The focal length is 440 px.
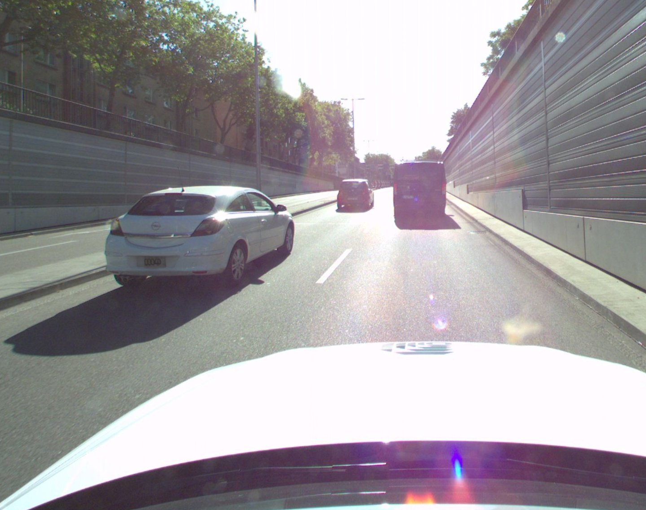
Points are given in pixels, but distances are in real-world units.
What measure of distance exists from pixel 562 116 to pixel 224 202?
19.2ft

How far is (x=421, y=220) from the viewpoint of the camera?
604 inches

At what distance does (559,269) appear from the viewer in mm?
6104

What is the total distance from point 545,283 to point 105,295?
19.7 ft

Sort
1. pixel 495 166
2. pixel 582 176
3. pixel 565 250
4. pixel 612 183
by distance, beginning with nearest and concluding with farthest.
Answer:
pixel 612 183 → pixel 582 176 → pixel 565 250 → pixel 495 166

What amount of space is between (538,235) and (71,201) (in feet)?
61.0

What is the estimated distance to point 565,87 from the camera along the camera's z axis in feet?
21.8

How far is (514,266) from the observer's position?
7198mm

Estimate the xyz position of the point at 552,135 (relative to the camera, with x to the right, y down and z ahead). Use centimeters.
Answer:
(444, -222, 752)

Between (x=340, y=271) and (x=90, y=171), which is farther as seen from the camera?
(x=90, y=171)

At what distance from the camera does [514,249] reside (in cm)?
858

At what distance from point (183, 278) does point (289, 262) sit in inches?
116

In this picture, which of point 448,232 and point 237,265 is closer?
point 237,265

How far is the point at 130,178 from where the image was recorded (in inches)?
931

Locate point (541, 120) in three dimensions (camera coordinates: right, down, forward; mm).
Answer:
(4584, -2721, 8148)

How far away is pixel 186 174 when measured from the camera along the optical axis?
2863cm

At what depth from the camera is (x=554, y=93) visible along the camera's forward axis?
717cm

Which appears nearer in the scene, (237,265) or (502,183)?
(237,265)

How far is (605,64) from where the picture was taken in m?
5.07

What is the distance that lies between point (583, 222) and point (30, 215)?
61.9ft

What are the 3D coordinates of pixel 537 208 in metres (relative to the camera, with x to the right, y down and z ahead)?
(4.75, -0.95, 8.91)

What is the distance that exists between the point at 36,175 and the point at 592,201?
19.3 metres

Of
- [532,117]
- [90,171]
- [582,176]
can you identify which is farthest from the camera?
[90,171]
